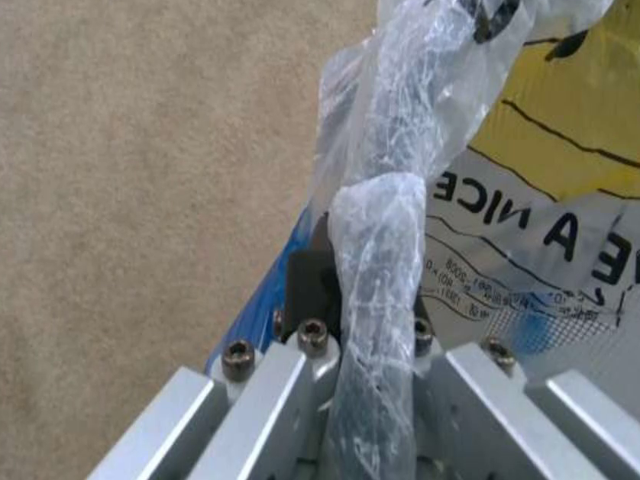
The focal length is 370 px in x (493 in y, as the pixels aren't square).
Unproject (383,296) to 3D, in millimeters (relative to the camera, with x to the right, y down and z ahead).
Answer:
(16, 10, 92)

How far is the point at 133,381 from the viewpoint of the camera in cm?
35.4

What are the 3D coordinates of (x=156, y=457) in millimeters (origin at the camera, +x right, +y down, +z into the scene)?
(-29, 30, 66)

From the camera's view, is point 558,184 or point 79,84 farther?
point 79,84

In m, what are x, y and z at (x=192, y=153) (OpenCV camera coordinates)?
(-0.155, -0.079, 0.449)

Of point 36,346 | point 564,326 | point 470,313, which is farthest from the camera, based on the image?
point 36,346

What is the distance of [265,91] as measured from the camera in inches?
19.78

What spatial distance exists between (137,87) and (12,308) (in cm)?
23.6

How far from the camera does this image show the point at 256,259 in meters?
0.425

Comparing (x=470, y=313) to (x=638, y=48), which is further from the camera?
(x=470, y=313)

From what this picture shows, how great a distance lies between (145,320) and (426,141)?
13.93 inches

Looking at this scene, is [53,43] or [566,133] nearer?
[566,133]

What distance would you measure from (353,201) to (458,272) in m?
0.150

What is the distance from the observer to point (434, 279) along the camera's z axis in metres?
0.237

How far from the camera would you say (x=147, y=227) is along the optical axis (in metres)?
0.407

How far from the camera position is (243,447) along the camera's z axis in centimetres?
6.7

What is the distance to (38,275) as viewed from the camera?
0.364m

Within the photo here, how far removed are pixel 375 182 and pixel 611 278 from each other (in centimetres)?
16.1

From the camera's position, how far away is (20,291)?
13.99 inches

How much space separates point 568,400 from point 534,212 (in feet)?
0.420

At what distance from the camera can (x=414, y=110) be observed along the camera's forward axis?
3.98 inches

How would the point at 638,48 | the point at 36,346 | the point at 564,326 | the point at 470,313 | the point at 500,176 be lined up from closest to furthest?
the point at 638,48, the point at 500,176, the point at 564,326, the point at 470,313, the point at 36,346

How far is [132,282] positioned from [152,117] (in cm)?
16.2
